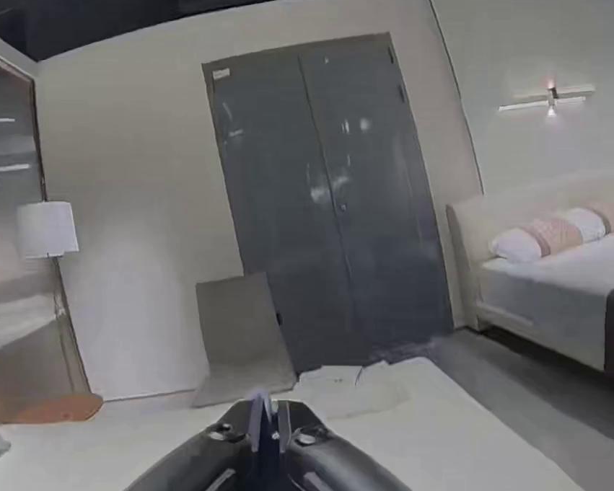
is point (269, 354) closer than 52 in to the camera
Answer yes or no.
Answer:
no
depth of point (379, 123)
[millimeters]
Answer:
2886
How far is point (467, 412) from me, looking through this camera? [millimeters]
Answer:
918
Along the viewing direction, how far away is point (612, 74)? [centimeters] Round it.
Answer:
302
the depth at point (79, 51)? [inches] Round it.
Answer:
105
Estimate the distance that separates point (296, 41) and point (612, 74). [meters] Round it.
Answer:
3.04
